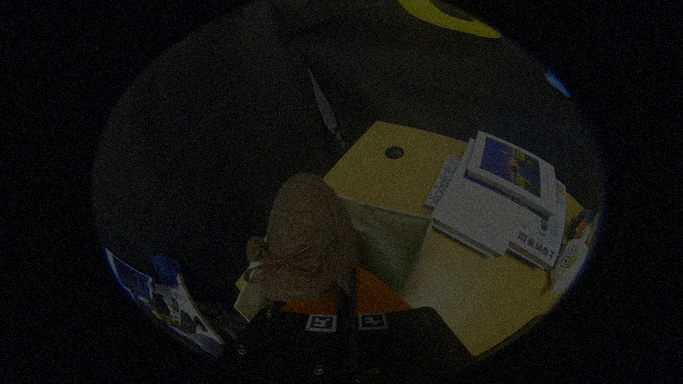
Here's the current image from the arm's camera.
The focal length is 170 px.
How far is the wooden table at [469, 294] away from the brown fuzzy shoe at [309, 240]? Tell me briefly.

Around 0.337m.

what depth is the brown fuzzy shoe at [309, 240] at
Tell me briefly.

0.113m from the camera.

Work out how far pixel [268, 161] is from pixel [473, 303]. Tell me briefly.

0.896m or so.

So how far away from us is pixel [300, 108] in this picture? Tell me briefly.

Pixel [300, 108] sits about 0.688m away.

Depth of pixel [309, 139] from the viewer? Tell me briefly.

0.824m, roughly.

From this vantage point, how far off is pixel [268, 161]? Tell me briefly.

That's 0.719m.

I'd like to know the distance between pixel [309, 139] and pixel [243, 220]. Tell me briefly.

0.568m

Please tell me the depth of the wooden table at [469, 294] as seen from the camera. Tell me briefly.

It's 0.227m away.

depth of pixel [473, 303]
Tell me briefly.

It's roughly 0.210m from the lens.

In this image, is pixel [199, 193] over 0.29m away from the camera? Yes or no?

Yes

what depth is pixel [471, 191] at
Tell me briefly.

About 0.273m from the camera.

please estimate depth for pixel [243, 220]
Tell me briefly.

Estimated at 0.744m.

